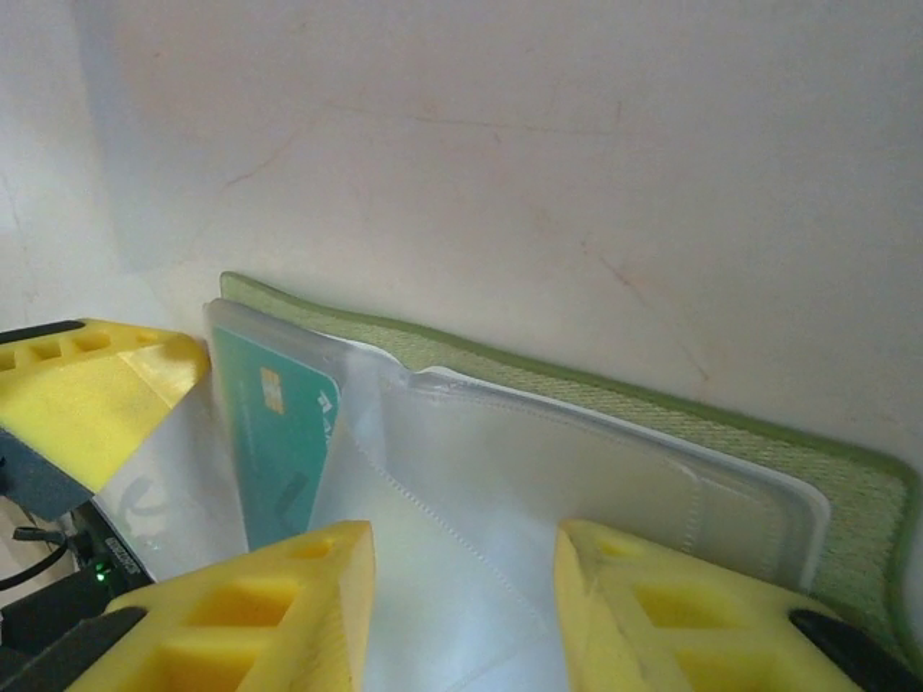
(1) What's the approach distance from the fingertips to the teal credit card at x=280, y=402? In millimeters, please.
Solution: Looks like 44 millimeters.
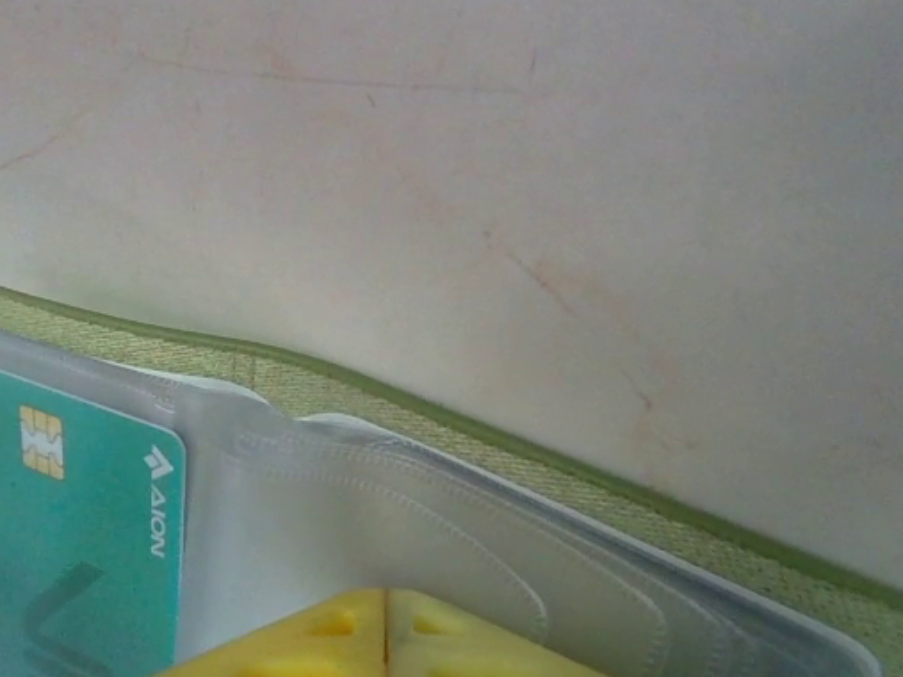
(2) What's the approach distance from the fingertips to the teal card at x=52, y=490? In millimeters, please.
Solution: Looks like 18 millimeters.
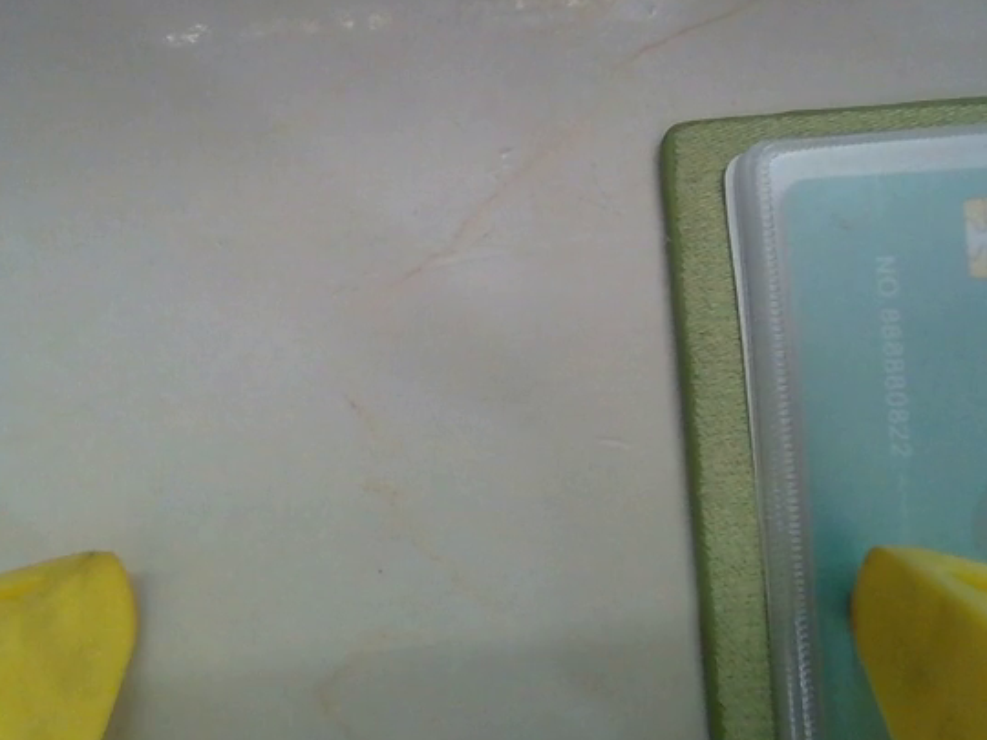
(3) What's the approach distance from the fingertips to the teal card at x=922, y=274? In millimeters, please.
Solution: Looks like 25 millimeters.
